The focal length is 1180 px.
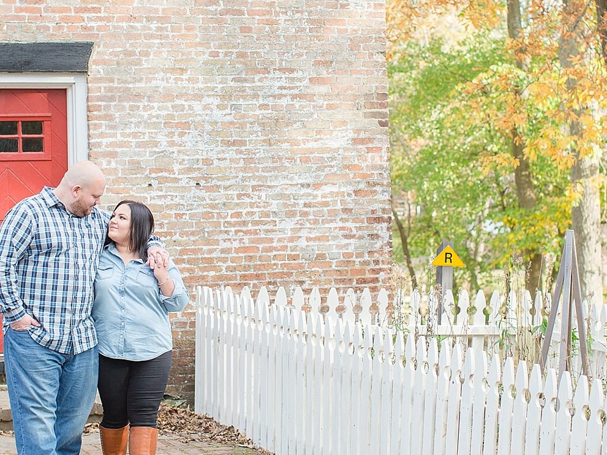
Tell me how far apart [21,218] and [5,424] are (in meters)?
3.18

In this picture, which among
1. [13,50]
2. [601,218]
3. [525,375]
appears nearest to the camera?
[525,375]

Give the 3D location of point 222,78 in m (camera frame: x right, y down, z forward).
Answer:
(-0.72, -1.31, 10.31)

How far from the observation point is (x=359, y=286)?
10.9 m

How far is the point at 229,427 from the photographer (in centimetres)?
941

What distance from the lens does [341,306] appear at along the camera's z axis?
1071cm

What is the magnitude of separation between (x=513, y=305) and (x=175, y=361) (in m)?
3.04

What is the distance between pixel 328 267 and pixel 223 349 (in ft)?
5.33

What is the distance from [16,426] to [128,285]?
1005 millimetres

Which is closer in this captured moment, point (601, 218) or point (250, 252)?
point (250, 252)

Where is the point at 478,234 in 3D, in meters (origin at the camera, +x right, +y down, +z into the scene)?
(3.38, 0.13, 22.90)

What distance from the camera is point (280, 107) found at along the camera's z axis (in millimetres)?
10491

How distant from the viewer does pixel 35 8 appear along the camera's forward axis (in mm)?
9767

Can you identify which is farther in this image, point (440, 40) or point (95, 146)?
point (440, 40)

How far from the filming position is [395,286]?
64.1 ft

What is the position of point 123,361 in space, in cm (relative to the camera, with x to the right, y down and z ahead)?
(-102, 76, 673)

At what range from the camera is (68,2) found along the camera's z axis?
9852 mm

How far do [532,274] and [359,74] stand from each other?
42.6ft

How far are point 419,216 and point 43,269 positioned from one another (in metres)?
17.8

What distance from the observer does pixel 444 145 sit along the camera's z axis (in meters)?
20.8

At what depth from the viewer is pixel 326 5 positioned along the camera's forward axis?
10615 mm

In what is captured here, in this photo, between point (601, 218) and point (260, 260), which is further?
point (601, 218)

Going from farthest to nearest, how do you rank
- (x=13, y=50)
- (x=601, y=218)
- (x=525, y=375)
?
(x=601, y=218), (x=13, y=50), (x=525, y=375)
